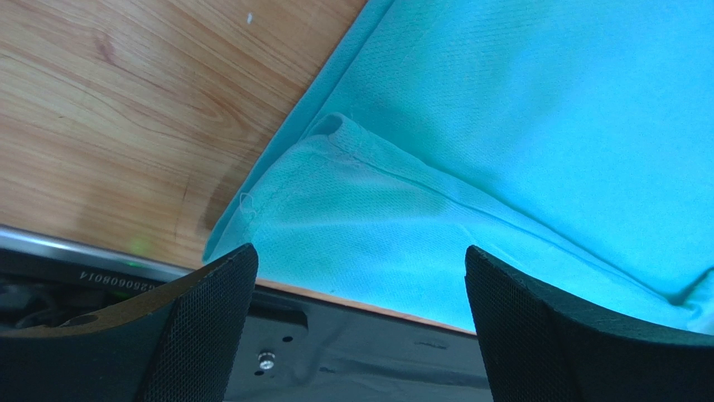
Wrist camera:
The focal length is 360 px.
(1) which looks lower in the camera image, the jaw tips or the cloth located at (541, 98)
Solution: The jaw tips are lower in the camera image.
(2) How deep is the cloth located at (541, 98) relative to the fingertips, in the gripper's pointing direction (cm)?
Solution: Approx. 6 cm.
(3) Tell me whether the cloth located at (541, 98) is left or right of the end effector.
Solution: I'm going with right.
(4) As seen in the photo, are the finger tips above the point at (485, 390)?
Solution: Yes.
